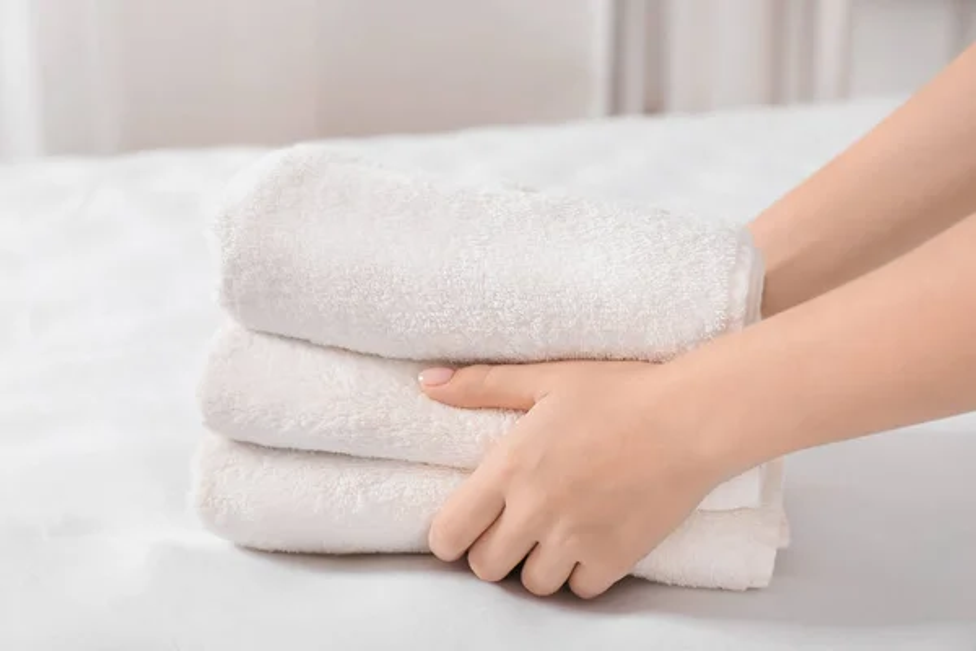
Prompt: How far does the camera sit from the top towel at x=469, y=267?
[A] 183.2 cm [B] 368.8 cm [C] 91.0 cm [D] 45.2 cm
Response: C

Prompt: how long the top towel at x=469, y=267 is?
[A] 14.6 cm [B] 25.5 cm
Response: B

